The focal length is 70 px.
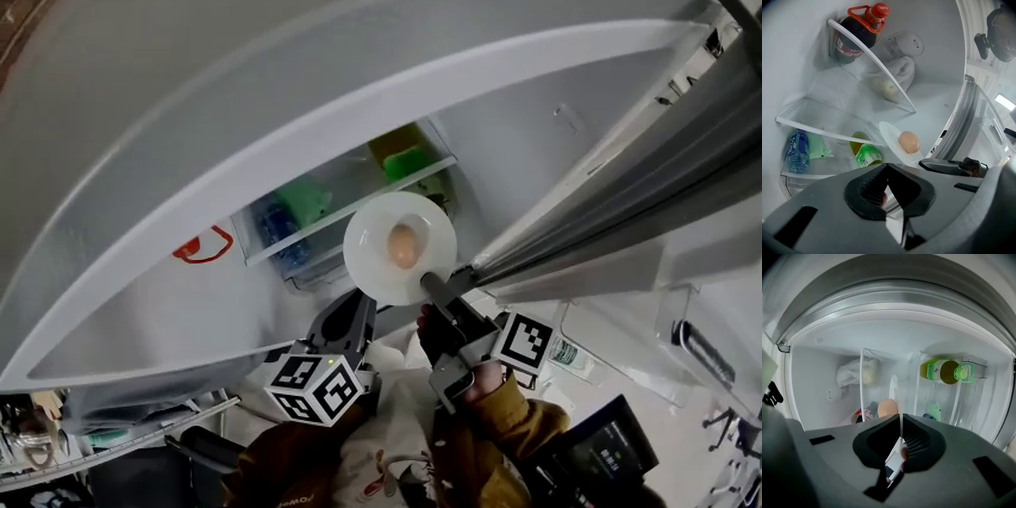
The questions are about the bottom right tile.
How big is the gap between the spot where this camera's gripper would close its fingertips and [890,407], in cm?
3.4

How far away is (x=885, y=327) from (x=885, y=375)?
0.420m

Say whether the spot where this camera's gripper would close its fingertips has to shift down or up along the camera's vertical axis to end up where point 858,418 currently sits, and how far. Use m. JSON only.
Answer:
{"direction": "down", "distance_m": 0.127}

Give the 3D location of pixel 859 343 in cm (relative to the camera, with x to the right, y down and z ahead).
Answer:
(-8.9, -11.0, 20.9)

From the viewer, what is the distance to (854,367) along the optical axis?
14.37 inches

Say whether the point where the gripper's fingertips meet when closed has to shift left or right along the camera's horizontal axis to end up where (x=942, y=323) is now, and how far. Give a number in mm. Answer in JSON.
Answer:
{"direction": "right", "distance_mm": 70}

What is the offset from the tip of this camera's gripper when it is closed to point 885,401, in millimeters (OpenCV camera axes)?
(-19, -12, 40)

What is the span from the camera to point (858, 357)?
1.316ft

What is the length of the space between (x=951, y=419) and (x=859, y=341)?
448 mm

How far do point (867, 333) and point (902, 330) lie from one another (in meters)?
0.075

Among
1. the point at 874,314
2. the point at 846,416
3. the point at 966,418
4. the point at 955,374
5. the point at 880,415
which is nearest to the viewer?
the point at 874,314

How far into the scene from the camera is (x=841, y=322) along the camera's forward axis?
104 mm

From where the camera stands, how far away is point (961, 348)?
0.138 metres

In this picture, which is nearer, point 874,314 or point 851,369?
point 874,314

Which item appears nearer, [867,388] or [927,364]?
[927,364]

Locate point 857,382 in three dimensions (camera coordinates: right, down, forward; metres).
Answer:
(-0.176, 0.007, 0.414)

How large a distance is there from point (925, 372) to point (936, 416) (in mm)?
252

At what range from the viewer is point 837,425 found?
37.7cm

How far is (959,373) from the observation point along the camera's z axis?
15.1 cm

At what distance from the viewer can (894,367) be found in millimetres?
520

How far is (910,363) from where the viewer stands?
49.4 centimetres

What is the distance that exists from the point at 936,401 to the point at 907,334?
50.5 cm

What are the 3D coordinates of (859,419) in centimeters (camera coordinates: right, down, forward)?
(-14.6, 18.1, 33.8)

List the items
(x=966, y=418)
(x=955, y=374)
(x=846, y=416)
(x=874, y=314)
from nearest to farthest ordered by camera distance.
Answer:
(x=874, y=314), (x=955, y=374), (x=966, y=418), (x=846, y=416)

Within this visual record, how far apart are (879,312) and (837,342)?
0.588 feet

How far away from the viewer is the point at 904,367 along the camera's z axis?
50.7cm

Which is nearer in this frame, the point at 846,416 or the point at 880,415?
the point at 880,415
